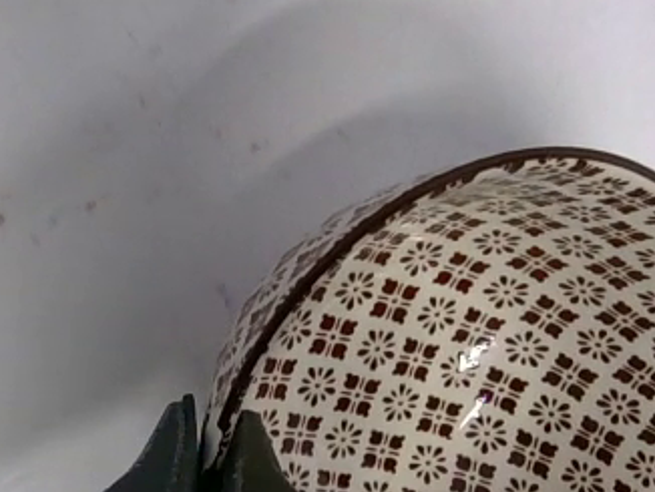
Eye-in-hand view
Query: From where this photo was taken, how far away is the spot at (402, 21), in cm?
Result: 18.7 centimeters
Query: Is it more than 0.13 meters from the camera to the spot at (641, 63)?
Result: yes
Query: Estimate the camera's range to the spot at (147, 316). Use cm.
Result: 16.8 centimeters
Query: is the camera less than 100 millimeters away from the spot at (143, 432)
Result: no
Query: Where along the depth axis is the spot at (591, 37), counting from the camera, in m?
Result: 0.220 meters
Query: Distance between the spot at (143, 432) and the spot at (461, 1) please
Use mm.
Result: 125 millimeters
